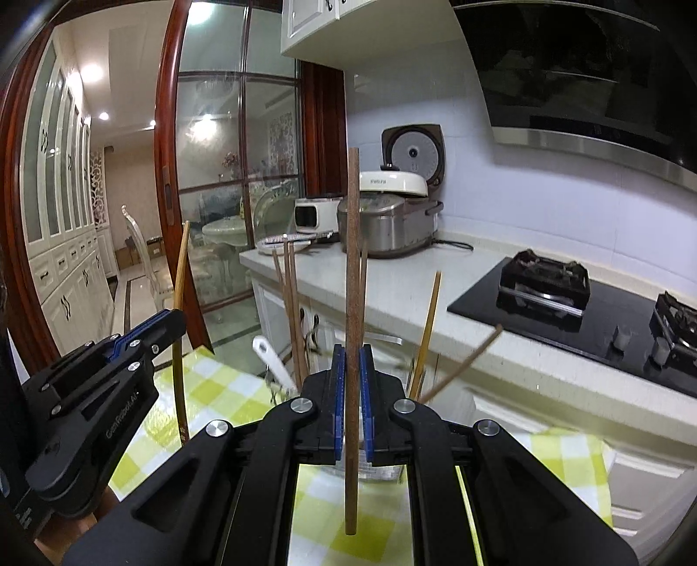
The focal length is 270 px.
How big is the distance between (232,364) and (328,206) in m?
0.89

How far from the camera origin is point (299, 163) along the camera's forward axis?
3.897 ft

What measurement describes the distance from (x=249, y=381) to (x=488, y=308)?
0.47m

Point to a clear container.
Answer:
(379, 470)

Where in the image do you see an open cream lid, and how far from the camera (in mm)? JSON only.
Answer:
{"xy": [396, 184], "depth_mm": 706}

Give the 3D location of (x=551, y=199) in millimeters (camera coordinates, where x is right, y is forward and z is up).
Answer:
(634, 636, 280)

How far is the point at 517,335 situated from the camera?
37.2 cm

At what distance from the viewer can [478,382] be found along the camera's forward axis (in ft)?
1.32

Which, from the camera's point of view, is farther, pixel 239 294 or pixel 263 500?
pixel 239 294

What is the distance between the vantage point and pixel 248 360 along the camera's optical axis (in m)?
1.29

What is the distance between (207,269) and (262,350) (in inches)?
35.90

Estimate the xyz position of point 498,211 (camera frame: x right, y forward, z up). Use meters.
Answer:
(0.504, 0.791, 0.260)

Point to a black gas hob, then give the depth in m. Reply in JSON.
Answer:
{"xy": [566, 305], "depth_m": 0.416}

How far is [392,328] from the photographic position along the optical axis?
1.572 feet

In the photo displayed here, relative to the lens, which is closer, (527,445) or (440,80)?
(527,445)

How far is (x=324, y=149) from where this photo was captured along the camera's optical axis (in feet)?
3.91

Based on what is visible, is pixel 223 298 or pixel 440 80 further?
pixel 223 298

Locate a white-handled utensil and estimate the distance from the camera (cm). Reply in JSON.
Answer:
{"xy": [272, 362], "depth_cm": 25.6}

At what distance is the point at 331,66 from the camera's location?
3.132 feet

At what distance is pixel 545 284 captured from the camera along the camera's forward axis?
1.470ft

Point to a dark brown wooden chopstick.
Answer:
(352, 305)

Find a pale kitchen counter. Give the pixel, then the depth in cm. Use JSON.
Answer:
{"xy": [392, 279], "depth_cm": 62.7}

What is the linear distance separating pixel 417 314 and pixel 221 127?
1027mm
